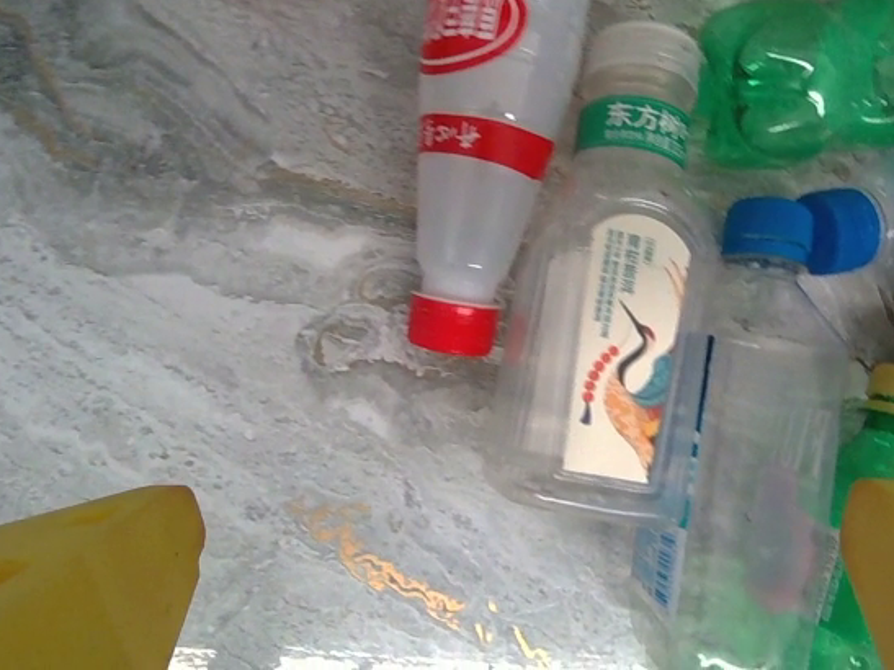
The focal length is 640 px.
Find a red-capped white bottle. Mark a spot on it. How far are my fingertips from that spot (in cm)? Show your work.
Where the fingertips would meet: pixel (518, 520), depth: about 9.3 cm
Red-capped white bottle: pixel (476, 98), depth: about 19.7 cm
Ahead = object depth - fingertip depth = 19.7 - 9.3 = 10.4 cm
Right of the fingertips: about -1.2 cm
Down from the fingertips: about -9.0 cm
Straight-line distance = sqrt(ahead^2 + right^2 + down^2) = sqrt(10.4^2 + (-1.2)^2 + (-9.0)^2) = 13.8 cm
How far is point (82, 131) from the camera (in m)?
0.216
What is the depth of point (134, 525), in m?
0.079
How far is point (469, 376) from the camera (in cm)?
23.7
